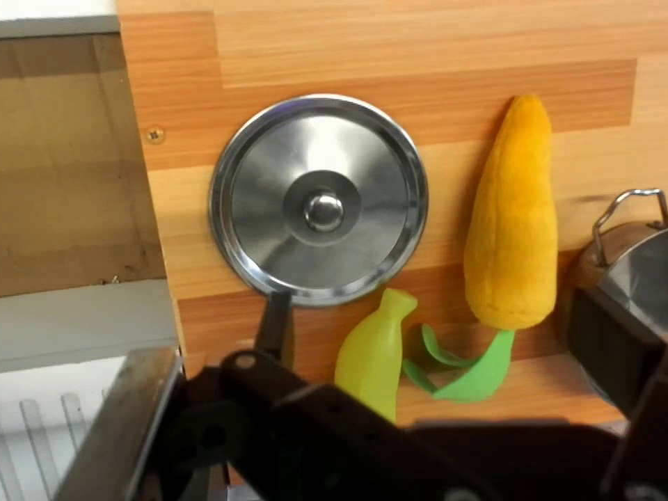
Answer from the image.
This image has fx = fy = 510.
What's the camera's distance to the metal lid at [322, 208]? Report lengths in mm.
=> 234
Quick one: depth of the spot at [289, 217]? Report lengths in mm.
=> 234
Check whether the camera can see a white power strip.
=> no
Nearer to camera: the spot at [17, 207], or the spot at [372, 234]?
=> spot at [372, 234]
